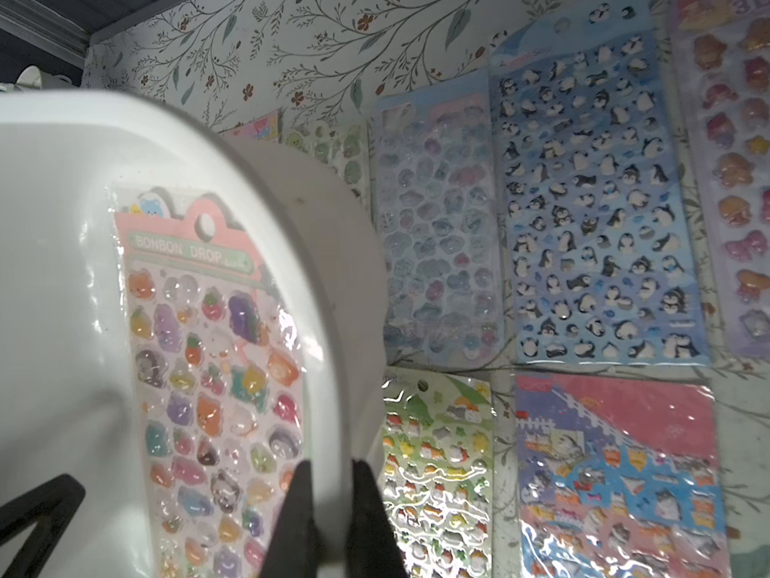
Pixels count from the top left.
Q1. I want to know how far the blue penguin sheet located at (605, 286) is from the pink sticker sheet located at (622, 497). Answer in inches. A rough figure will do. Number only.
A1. 4

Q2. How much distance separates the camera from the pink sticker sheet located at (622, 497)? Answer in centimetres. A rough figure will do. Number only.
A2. 23

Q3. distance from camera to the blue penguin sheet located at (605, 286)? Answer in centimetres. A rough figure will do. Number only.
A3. 25

